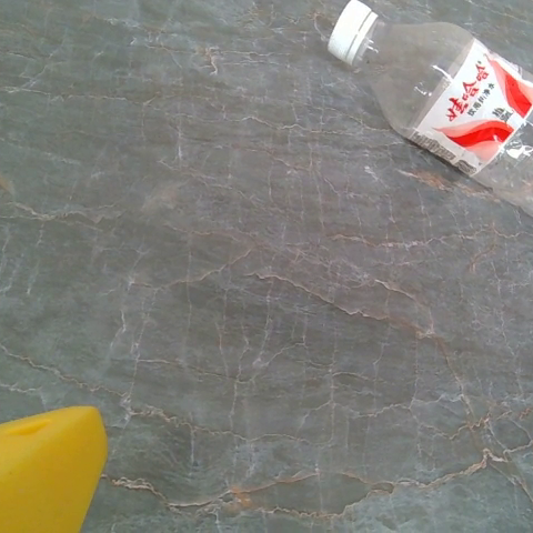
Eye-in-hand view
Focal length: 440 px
grip width for the red-and-white label	4.5 centimetres
distance camera to the white-capped bottle @ <450, 94>	23.7 centimetres
